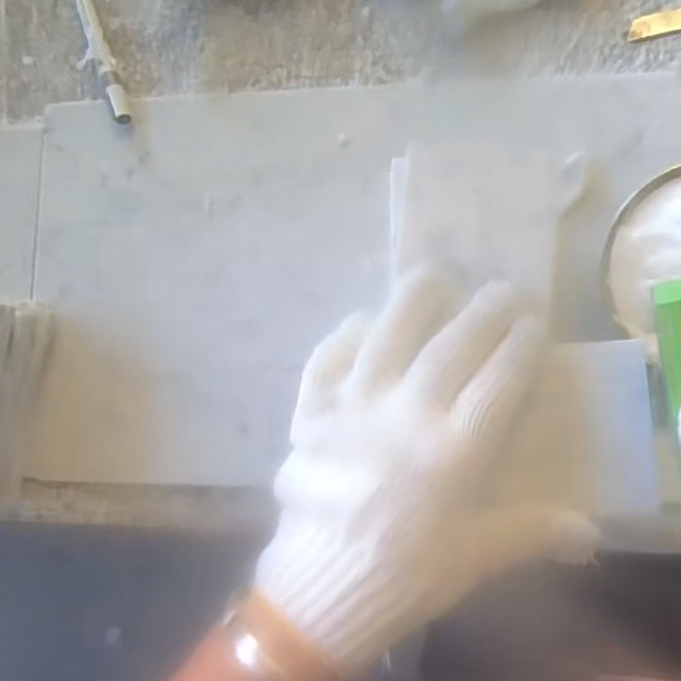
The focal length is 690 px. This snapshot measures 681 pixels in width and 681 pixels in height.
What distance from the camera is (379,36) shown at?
53.2 centimetres

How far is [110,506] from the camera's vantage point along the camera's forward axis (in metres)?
0.543

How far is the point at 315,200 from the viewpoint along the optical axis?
527 mm

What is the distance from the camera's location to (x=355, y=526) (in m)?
0.270

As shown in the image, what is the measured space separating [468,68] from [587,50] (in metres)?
0.088

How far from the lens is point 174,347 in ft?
1.777

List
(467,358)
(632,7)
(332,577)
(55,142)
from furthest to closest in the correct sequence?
(55,142), (632,7), (467,358), (332,577)

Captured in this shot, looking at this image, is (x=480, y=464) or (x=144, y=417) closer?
(x=480, y=464)

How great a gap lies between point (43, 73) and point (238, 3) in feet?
0.568

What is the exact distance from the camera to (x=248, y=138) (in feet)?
1.754

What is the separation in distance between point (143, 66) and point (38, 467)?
32.8 centimetres

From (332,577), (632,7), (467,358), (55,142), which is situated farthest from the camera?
(55,142)

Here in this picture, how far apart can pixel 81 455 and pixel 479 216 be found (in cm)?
37.1

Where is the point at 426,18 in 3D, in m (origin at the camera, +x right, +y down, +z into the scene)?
(0.067, -0.251, 0.529)

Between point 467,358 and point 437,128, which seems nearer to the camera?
point 467,358

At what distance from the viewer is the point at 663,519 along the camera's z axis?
0.980 ft

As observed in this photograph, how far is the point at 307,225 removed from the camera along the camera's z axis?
20.77 inches

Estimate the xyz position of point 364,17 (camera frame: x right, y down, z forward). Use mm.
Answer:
(19, -254, 535)

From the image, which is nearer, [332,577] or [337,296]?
[332,577]

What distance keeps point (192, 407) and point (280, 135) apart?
222mm

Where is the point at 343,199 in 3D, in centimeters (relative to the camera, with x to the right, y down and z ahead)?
(0.2, -10.8, 52.3)

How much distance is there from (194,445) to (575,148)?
359mm

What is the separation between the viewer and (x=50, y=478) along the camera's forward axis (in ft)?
1.768
